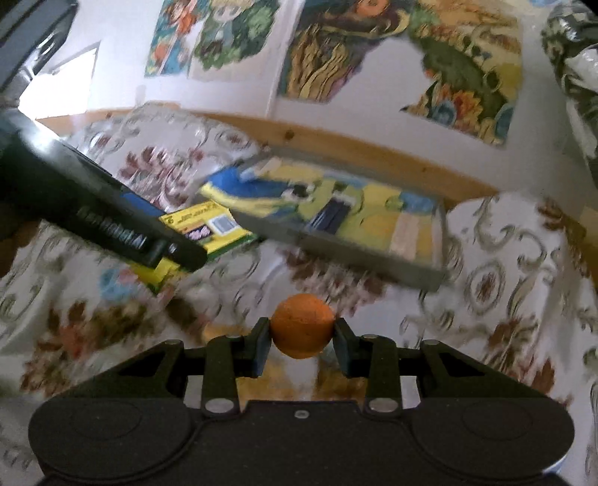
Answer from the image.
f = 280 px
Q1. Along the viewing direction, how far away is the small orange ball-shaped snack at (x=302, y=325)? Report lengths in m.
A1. 0.132 metres.

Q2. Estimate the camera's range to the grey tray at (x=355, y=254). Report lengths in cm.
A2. 31.8 centimetres.

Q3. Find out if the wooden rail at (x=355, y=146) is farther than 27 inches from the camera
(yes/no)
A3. No.

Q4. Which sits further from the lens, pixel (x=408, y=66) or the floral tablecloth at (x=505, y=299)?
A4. Pixel (x=408, y=66).

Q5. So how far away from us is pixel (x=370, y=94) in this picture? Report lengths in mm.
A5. 517 millimetres.

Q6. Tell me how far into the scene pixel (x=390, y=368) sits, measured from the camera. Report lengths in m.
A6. 0.073 metres.

